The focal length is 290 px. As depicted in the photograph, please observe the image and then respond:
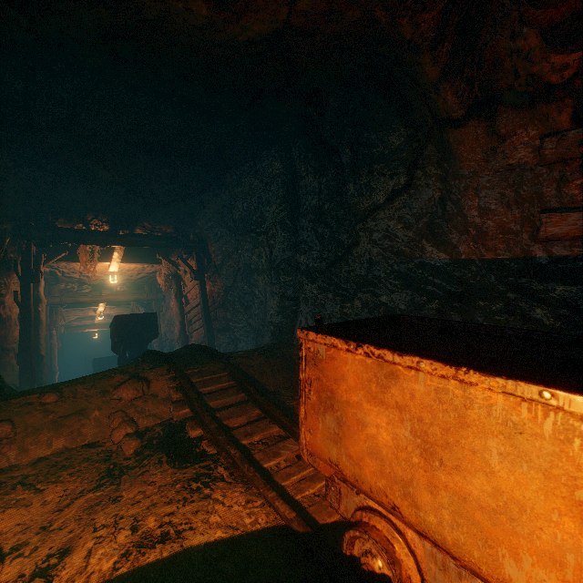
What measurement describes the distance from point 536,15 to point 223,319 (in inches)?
367

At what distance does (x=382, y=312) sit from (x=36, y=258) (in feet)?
29.3

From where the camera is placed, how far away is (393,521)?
150 centimetres

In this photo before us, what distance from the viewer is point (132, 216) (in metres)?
8.41

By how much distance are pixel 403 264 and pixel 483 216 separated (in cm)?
130

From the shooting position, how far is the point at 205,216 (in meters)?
8.75

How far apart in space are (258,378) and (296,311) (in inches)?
79.1

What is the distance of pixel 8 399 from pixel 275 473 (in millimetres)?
2955

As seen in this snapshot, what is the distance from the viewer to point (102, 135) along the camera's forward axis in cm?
541

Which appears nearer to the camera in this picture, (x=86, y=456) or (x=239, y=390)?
(x=86, y=456)

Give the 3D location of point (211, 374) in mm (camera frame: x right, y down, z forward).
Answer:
(-1120, 1172, 4098)

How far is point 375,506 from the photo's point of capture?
5.20 ft

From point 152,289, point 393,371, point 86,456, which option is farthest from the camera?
point 152,289

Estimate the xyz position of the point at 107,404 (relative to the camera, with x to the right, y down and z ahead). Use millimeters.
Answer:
(-2102, 1293, 3322)

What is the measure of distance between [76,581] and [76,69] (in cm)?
608

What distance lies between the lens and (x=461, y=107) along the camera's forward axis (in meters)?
3.18

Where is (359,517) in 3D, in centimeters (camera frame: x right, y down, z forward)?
(37, 124, 159)

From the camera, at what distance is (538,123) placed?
2873 millimetres

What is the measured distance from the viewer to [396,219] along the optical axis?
14.5 ft

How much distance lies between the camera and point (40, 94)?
4.51m

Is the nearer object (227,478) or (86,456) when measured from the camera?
(227,478)

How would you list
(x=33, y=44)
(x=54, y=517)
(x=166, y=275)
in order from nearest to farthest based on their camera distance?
(x=54, y=517) → (x=33, y=44) → (x=166, y=275)

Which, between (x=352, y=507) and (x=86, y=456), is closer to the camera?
(x=352, y=507)
